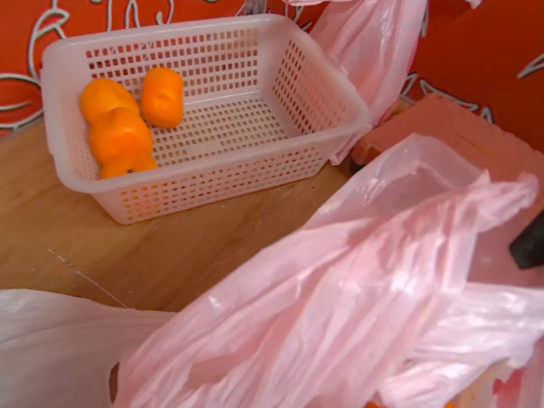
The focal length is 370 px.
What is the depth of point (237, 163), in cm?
38.1
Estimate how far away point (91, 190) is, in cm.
33.7
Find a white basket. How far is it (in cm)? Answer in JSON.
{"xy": [274, 109], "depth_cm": 58.3}
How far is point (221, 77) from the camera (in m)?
0.575
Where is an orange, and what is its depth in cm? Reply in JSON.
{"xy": [105, 95], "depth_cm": 46.6}
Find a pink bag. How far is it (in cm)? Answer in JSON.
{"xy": [366, 31], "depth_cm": 44.7}
